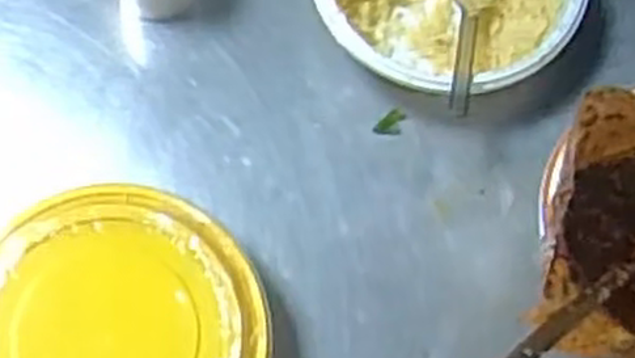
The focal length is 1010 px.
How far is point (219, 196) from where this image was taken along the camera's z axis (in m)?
0.632

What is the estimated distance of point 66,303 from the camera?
537 millimetres

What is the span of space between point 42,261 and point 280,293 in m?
0.147

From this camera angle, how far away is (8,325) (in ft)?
1.764

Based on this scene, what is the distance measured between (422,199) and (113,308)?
0.214 metres

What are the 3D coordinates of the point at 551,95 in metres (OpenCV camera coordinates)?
(0.155, -0.056, 0.676)

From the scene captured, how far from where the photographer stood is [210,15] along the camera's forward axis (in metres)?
0.672

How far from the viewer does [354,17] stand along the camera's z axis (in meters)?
0.649

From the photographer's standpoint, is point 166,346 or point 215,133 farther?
point 215,133

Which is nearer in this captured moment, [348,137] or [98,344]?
[98,344]

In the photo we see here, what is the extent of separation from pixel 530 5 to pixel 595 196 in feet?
0.436

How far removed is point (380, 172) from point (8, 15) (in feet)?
0.876

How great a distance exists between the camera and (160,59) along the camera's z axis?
2.158 ft

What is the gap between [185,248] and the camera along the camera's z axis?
54.5 centimetres

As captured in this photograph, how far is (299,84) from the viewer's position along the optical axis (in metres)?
0.658

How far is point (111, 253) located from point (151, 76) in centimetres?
15.5

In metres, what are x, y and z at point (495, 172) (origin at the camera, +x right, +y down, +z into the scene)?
(0.114, -0.004, 0.652)

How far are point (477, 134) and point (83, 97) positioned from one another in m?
0.258

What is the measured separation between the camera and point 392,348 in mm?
609

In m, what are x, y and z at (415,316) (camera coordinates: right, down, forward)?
(0.059, 0.083, 0.617)

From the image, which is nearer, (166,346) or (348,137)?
(166,346)
